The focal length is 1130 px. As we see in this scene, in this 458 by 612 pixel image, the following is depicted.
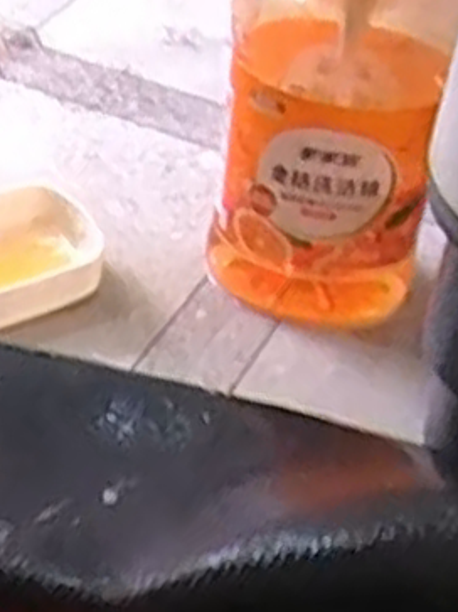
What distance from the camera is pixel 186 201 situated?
0.743 m

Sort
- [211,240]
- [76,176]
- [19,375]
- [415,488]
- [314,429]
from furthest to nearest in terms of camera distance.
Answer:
[76,176], [211,240], [19,375], [314,429], [415,488]

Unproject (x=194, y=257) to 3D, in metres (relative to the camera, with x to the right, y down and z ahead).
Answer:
(-0.021, -0.029, 0.696)

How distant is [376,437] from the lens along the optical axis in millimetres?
509

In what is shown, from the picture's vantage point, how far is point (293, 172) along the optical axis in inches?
24.18

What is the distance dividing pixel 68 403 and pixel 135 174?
0.258 m

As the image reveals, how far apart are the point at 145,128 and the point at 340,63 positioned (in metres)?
0.219

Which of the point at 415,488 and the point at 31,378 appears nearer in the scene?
the point at 415,488

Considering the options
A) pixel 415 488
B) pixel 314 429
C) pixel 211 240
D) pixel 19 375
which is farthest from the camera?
pixel 211 240

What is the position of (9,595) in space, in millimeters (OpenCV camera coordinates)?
(-95, 126, 476)

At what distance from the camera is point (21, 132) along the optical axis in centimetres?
80.5

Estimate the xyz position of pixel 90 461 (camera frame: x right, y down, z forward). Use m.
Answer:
(-0.069, 0.077, 0.557)

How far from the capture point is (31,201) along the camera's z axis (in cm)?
70.1

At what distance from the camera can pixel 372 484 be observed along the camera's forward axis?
0.470 meters

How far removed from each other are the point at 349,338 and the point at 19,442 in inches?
7.96

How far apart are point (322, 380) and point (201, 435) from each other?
131mm

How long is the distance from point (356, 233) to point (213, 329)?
0.326 ft

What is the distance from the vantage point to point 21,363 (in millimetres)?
575

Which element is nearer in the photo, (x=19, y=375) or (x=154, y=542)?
(x=154, y=542)

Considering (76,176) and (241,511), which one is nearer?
(241,511)

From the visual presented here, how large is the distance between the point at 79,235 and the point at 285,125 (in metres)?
0.144

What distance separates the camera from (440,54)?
622mm

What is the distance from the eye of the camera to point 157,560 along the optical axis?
485mm
